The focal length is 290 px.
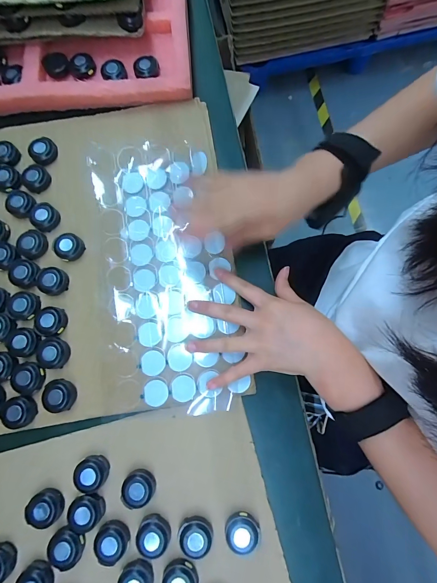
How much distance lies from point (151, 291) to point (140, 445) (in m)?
0.153

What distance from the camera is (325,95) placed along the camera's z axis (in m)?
1.258

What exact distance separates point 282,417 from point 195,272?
0.173m

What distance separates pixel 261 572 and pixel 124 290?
292mm

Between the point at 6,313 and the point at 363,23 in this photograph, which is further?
the point at 363,23

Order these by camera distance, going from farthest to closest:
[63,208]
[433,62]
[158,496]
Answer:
[433,62] → [63,208] → [158,496]

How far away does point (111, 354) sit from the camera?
300mm

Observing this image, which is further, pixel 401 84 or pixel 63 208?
pixel 401 84

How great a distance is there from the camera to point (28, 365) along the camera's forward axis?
0.294 m

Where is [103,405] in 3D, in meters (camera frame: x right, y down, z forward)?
(-0.114, 0.114, 0.293)

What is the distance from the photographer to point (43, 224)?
327 millimetres

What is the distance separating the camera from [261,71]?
1145mm

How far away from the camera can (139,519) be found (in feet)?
0.905

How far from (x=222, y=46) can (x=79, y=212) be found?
0.774 m

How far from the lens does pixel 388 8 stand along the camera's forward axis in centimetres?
97.8

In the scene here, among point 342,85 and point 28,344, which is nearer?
point 28,344

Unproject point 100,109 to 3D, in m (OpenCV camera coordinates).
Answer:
(-0.146, -0.225, 0.365)

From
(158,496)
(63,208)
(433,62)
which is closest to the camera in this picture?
(158,496)

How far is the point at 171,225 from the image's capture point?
1.071ft

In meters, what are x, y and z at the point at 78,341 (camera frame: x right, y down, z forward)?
(-0.145, 0.051, 0.305)

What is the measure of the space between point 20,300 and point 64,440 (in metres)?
0.149

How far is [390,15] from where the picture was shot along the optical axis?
39.47 inches

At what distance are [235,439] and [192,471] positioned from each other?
5.1cm
